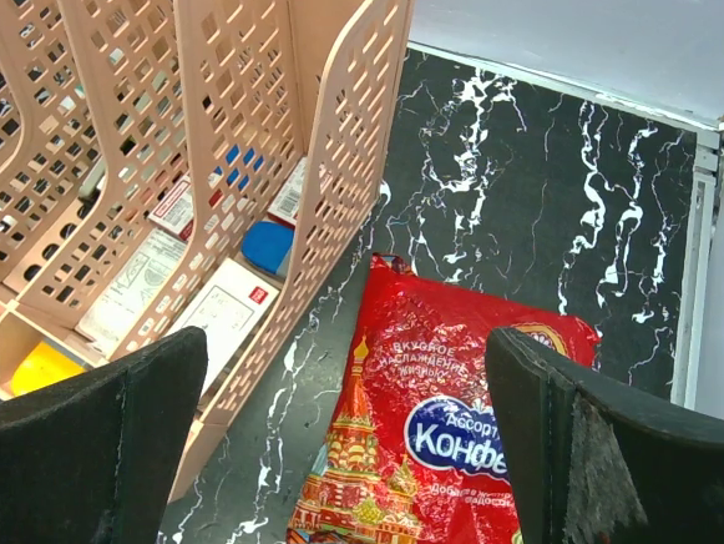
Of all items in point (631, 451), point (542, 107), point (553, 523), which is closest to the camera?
point (631, 451)

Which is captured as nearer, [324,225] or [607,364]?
[324,225]

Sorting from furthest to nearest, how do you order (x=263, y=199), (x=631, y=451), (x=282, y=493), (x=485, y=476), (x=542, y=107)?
1. (x=542, y=107)
2. (x=263, y=199)
3. (x=282, y=493)
4. (x=485, y=476)
5. (x=631, y=451)

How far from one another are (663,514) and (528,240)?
44.0 centimetres

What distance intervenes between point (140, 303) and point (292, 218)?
0.497 feet

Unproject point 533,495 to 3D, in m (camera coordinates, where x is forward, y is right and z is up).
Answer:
(0.109, 0.039, -0.051)

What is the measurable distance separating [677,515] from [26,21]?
1.428 feet

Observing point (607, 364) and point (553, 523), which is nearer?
point (553, 523)

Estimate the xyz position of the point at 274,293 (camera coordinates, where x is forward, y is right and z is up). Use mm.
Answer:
(413, -73, -18)

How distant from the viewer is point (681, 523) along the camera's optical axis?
0.062 m

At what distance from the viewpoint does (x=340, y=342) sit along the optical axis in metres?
0.442

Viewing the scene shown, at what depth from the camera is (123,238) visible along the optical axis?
16.83 inches

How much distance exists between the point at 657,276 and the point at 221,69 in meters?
0.438

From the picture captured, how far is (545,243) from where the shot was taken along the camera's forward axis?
1.579 ft

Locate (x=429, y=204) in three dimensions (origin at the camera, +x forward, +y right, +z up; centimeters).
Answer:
(48.8, 6.7, 6.7)

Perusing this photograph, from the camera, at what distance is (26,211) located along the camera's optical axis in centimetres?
42.7

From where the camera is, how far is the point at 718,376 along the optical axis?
449 mm

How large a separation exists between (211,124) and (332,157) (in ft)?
0.265

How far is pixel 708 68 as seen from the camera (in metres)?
0.480

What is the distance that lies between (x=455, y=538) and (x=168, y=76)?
1.347ft

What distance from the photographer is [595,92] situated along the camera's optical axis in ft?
1.768

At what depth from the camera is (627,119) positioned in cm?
53.2

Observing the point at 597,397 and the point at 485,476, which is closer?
the point at 597,397
